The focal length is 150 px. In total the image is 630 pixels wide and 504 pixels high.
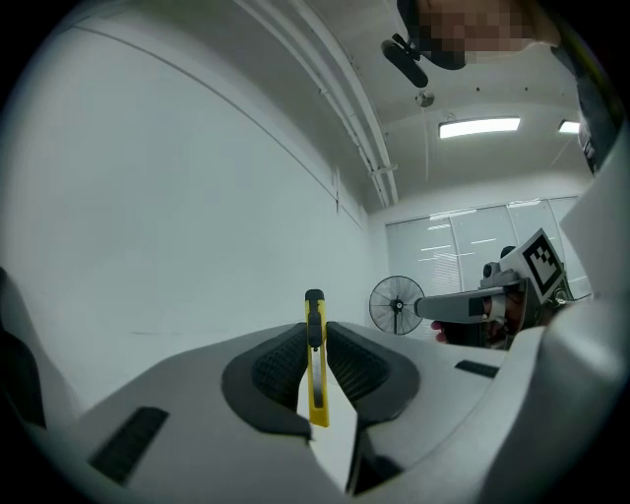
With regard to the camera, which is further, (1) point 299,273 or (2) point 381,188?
(2) point 381,188

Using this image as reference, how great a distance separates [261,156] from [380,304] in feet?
6.66

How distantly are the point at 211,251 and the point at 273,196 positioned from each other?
44.3cm

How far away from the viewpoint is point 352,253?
64.71 inches

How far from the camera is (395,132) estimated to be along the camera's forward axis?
5.929 feet

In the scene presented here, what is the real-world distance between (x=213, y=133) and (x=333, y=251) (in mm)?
1118

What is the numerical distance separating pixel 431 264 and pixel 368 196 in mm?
1613

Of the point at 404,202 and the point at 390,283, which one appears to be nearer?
the point at 390,283

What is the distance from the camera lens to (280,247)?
0.77 m

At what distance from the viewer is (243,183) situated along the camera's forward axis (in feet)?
2.01

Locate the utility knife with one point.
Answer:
[317, 385]

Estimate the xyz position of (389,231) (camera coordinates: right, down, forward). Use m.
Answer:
(1.217, -0.331, 2.316)

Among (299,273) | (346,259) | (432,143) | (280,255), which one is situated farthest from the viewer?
(432,143)

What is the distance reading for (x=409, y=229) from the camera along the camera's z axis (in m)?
2.15

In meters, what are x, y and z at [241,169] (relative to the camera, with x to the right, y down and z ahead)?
(-0.349, -0.385, 0.603)

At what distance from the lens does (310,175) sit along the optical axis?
3.651 ft

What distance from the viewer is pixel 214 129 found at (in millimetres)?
473

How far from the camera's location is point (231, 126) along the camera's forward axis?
1.802 feet
